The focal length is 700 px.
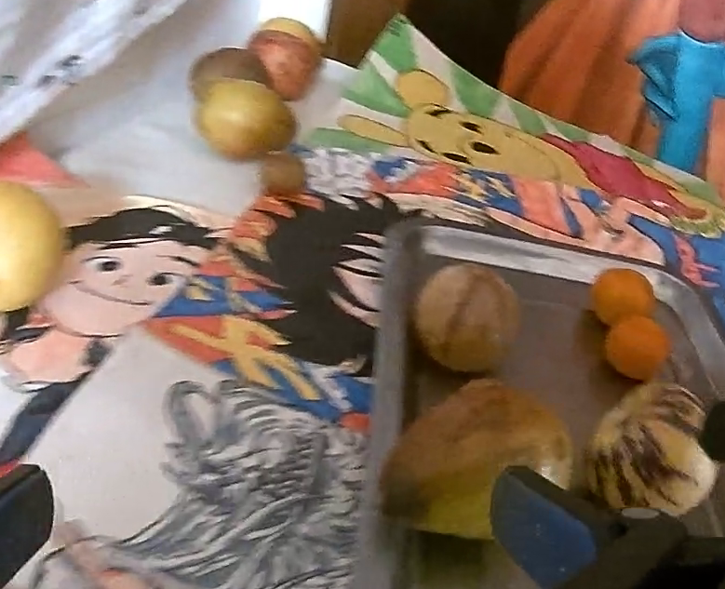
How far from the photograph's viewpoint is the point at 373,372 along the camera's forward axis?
0.283 m

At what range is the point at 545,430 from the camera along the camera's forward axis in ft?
0.706

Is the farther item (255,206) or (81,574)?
(255,206)

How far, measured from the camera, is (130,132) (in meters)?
0.459

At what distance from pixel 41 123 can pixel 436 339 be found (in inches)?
10.84

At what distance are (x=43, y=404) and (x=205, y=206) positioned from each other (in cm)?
18.7

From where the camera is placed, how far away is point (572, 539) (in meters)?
0.106

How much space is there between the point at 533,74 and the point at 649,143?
189mm

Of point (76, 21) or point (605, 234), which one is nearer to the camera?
point (76, 21)

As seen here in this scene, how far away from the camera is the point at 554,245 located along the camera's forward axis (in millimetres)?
414

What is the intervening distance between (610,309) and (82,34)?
33.5 cm

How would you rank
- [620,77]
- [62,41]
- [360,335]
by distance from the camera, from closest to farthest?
[360,335] → [62,41] → [620,77]

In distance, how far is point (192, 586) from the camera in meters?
0.188

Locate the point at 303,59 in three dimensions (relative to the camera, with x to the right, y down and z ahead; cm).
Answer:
(-4.7, -20.2, 57.0)

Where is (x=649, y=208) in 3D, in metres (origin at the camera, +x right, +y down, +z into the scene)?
(0.201, -0.059, 0.452)

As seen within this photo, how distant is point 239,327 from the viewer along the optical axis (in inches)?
11.67

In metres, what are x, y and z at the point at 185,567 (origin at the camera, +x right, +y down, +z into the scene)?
(-0.052, 0.082, 0.192)

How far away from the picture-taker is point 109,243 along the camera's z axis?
0.340 meters

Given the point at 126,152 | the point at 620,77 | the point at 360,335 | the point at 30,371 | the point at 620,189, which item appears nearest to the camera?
the point at 30,371

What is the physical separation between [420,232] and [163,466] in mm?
227

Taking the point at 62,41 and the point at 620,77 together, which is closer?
the point at 62,41

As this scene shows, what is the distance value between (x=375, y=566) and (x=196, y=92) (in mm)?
415

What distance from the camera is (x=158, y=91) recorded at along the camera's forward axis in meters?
0.510
